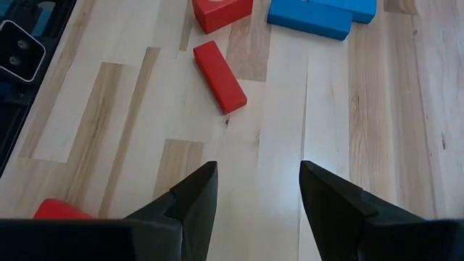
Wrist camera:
In the direction the gripper is pointing, how far off is the red block at (220, 75)? Reply in plain English.
About 13.9 cm.
Vertical misalignment, gripper frame, to the red block at (220, 75): how much and which way? Reply in plain English.
It's 2.6 cm up.
Which way is the red block at (220, 75) from the gripper, left or right? Reply in plain English.
Left.
